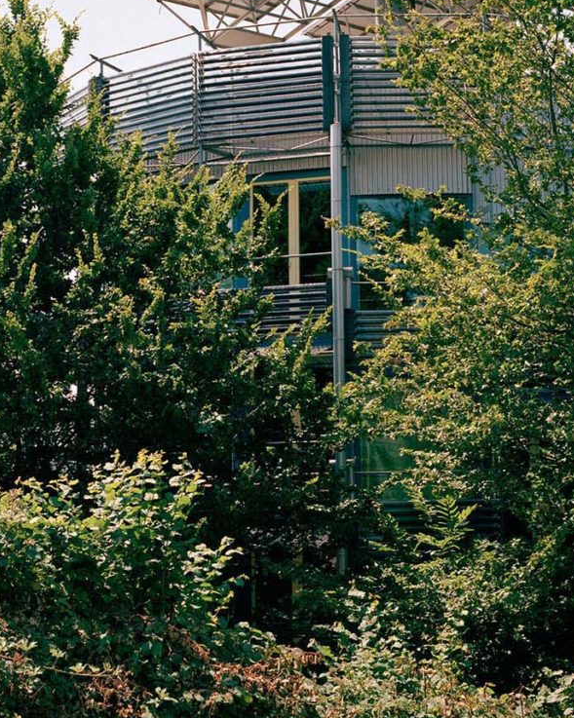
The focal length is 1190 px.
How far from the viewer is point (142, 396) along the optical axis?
48.4 feet

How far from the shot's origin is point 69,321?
48.5 ft

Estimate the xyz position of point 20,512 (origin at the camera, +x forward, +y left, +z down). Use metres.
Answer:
(9.58, 2.06, 1.18)

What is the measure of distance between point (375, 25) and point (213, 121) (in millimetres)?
4877

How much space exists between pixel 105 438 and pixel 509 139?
6252 millimetres

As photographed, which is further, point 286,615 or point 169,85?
point 169,85

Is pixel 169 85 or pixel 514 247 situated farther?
pixel 169 85

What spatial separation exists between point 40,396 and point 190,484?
15.8 feet

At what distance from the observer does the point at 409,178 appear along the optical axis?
1950 centimetres

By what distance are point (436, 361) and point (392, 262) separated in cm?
175

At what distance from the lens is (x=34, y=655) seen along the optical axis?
8.97 meters

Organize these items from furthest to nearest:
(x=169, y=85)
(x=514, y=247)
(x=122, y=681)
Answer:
(x=169, y=85) → (x=514, y=247) → (x=122, y=681)

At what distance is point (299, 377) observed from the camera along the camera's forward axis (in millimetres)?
16091

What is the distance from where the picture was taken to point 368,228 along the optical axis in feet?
52.4

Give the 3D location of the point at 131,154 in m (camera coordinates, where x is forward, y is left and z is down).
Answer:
(17.09, 2.24, -2.94)

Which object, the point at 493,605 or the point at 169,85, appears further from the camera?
the point at 169,85

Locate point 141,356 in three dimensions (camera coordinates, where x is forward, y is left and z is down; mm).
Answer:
(14715, 1761, -48)

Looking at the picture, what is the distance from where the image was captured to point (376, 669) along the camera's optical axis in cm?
1070

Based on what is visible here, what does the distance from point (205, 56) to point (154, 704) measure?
13.5 m

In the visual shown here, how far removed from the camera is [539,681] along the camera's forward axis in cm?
1342

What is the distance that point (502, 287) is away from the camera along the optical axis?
13.9 meters

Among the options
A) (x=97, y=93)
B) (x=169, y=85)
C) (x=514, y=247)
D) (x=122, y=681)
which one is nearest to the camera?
(x=122, y=681)

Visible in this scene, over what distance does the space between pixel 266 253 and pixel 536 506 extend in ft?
17.9
